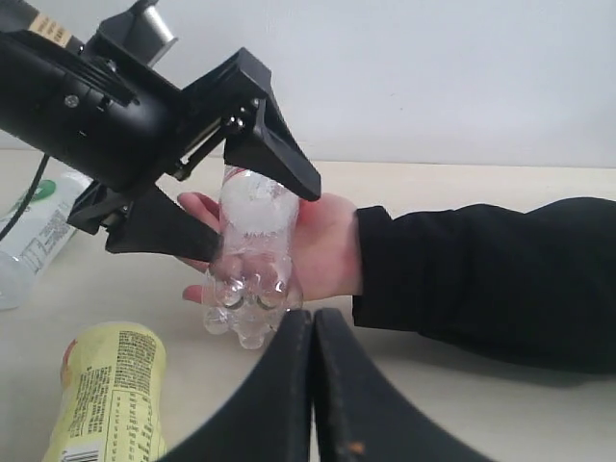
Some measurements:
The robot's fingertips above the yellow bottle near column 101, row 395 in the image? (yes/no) yes
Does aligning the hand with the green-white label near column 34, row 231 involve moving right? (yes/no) no
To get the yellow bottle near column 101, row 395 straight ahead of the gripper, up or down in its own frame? down
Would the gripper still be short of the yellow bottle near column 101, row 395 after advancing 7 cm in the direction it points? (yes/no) yes
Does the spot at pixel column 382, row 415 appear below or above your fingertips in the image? below
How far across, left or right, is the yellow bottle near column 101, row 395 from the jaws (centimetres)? left 11.4 cm
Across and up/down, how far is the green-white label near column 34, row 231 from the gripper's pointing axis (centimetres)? left 24.1 cm, then down 9.1 cm
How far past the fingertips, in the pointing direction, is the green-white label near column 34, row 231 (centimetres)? 29.7 cm
